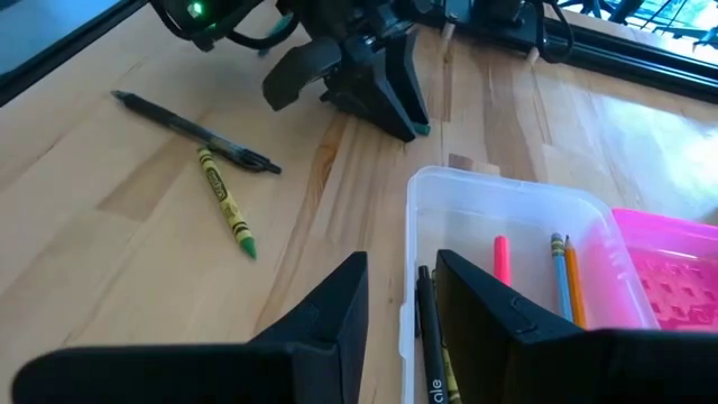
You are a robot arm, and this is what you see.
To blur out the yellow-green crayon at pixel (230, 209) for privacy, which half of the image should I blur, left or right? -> left
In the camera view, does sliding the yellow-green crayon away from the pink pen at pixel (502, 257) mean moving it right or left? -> left
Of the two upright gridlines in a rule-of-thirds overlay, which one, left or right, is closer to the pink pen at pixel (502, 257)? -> right
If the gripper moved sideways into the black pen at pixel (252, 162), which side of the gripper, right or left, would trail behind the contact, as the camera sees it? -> right
